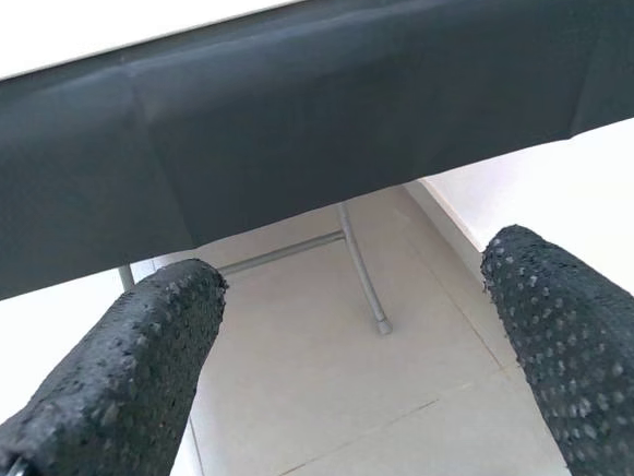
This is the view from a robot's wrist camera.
[INFO] spatial distance point (574, 380) to the metal table leg near (361, 269) (m): 0.916
[INFO] the metal table leg near (361, 269) depth value (m): 0.982
[INFO] camera depth of point (598, 71) (m): 0.325
